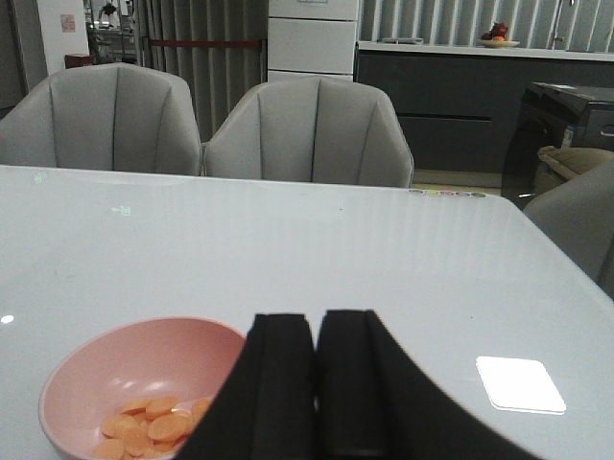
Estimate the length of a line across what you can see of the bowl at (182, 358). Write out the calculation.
Physical span ≈ 13.3 cm
Edge pixels: (41, 425), (229, 328)
Span in the image = √((229 - 41)² + (425 - 328)²) = 212 px
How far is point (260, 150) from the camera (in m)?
1.18
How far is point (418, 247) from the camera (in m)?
0.65
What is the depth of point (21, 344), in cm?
42.2
